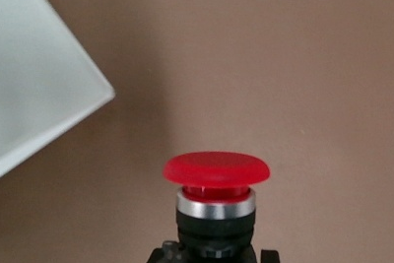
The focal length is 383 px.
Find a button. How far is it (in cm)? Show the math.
Position in the image: (215, 171)
Endpoints: (165, 176), (268, 176)
Apparent span = 268 - 165 = 103 px
Real span ~ 3.7 cm
Depth = focal length * real span / apparent span = 383 * 3.7 / 103 = 13.8 cm
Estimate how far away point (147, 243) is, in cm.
37.5
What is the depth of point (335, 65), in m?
0.398
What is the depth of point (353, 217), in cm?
40.4
